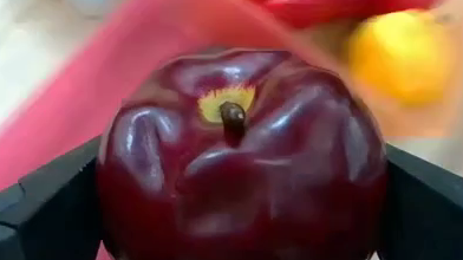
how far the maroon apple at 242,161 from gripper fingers About 40 mm.
